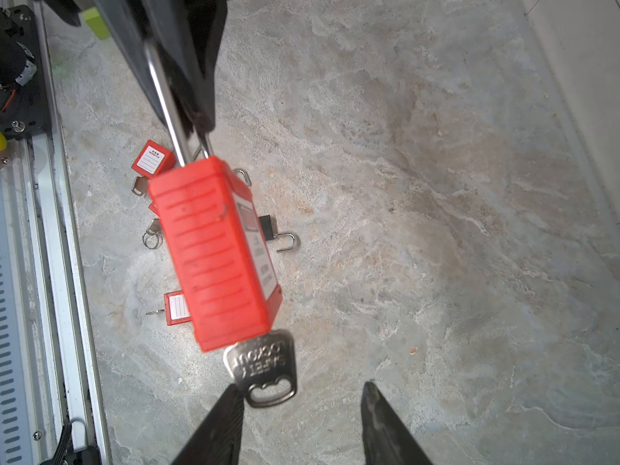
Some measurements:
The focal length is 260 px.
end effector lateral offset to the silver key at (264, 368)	left by 0.9 centimeters
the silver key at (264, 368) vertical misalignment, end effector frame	up by 1.5 centimeters
